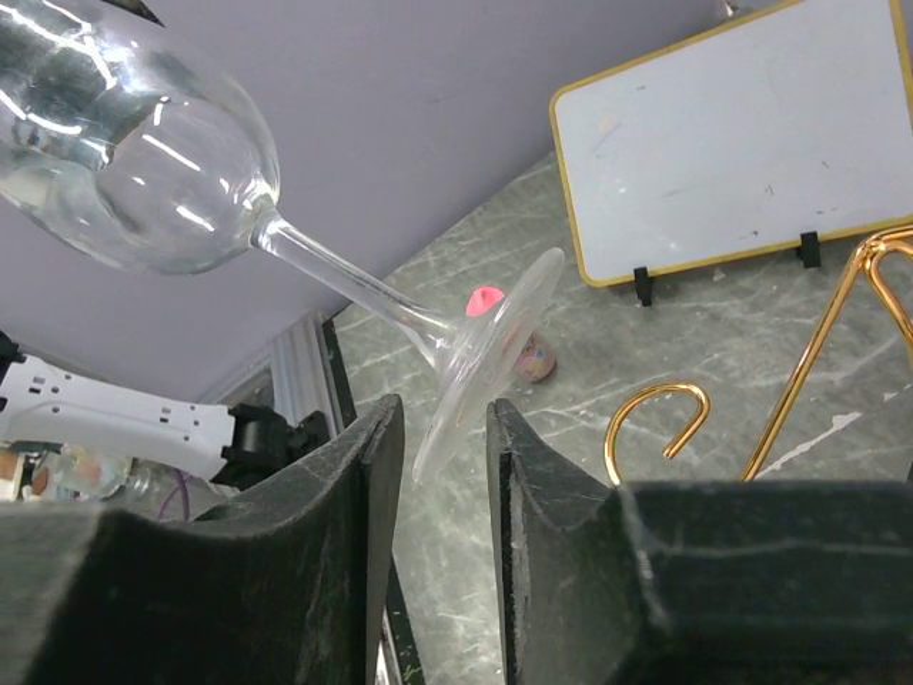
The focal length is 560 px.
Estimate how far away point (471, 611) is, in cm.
51.2
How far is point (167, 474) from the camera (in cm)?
87.6
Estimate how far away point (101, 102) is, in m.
0.141
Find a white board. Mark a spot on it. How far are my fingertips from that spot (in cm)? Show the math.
Where the fingertips would meet: pixel (455, 402), depth ≈ 14.9 cm
White board: pixel (749, 136), depth ≈ 50.6 cm
Forward = object depth − fingertip depth = 50.6 − 14.9 = 35.7 cm
Right of the fingertips ≈ 26.0 cm
Down from the fingertips ≈ -20.1 cm
Straight-line distance = √(forward² + right² + down²) = √(35.7² + 26.0² + (-20.1)²) = 48.5 cm
